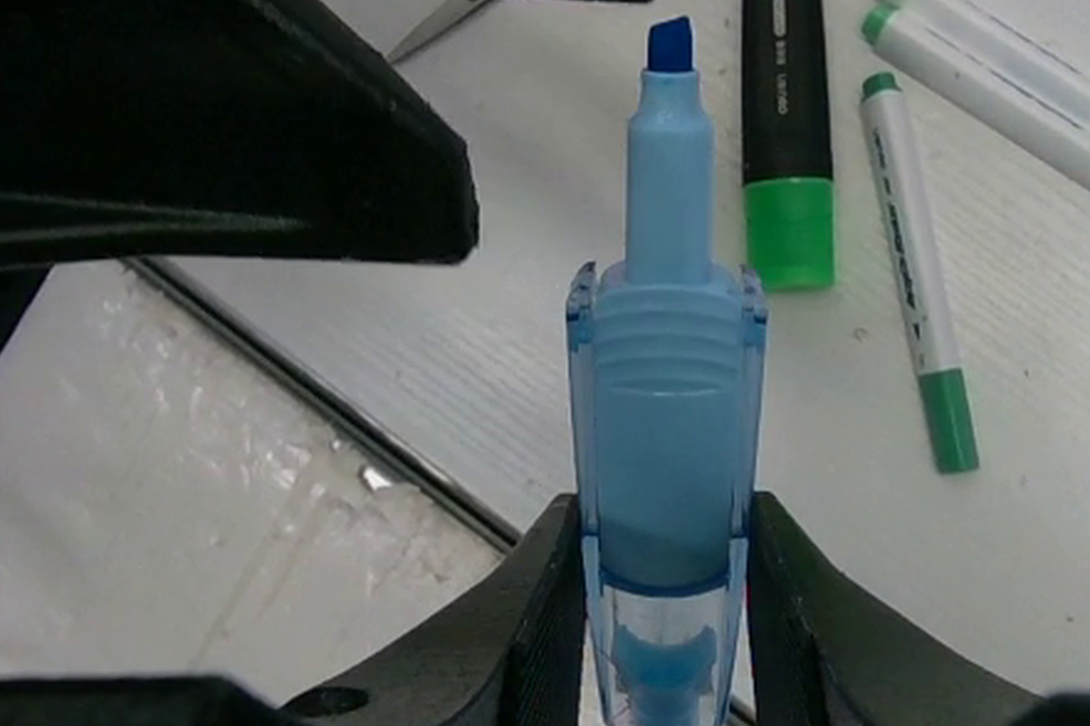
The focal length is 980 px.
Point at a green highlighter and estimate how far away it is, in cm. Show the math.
Position in the image: (787, 132)
Edges: (742, 121), (828, 118)
Span in the image = √((828 - 742)² + (121 - 118)²) = 86 px
Real span ≈ 2.6 cm
Distance = focal length · real span / span in the image = 980 · 2.6 / 86 = 29.6 cm
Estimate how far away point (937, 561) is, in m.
0.292
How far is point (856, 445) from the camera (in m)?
0.298
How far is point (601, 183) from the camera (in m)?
0.315
